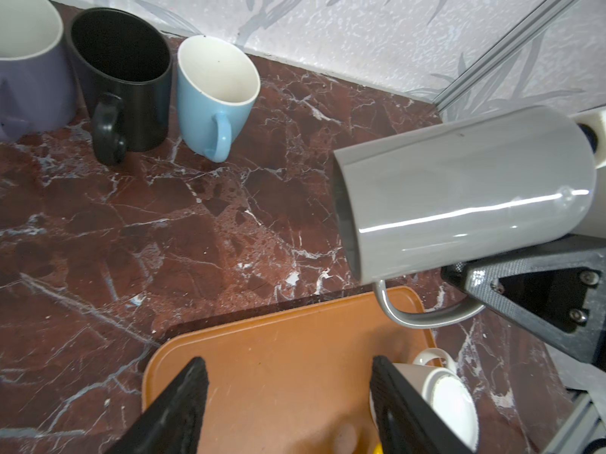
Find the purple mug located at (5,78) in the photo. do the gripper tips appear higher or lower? lower
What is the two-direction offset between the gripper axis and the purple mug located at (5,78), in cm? left by 22.0 cm, then up by 9.5 cm
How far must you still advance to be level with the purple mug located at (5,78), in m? 0.169 m
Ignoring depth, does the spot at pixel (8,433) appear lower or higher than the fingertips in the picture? lower
